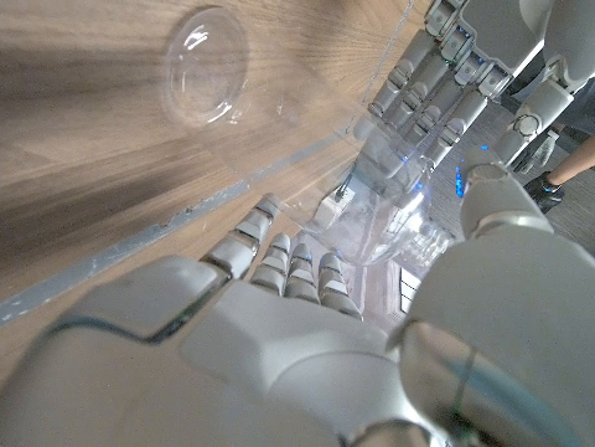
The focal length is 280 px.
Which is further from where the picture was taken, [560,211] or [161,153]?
[560,211]

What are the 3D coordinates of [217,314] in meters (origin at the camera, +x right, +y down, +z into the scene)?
(-0.018, 0.020, 0.066)

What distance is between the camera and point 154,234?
220 millimetres

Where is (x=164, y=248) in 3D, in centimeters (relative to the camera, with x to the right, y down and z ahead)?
(-10.9, 2.0, 24.4)

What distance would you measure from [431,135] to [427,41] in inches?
2.70

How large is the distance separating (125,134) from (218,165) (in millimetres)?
87

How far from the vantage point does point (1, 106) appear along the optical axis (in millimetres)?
110

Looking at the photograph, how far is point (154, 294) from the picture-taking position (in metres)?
0.07

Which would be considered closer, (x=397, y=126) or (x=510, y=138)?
(x=510, y=138)

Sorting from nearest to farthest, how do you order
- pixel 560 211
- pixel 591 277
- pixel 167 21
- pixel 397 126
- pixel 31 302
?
1. pixel 591 277
2. pixel 167 21
3. pixel 31 302
4. pixel 397 126
5. pixel 560 211

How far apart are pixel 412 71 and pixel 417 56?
1.0cm

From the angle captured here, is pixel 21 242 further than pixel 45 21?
Yes

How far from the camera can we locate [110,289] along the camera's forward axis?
2.63 inches

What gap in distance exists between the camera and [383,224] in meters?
0.13

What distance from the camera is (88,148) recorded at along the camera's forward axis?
0.14 metres

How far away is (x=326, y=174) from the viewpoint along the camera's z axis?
0.14 meters

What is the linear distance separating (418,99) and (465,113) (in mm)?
40

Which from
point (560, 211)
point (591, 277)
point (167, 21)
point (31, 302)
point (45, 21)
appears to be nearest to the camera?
point (591, 277)

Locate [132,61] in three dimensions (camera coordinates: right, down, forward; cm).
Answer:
(-7.3, -6.6, 13.4)

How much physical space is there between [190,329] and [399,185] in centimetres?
10.4

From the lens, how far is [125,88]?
140mm

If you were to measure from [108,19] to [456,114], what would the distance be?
0.752ft

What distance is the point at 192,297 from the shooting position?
7.0 cm
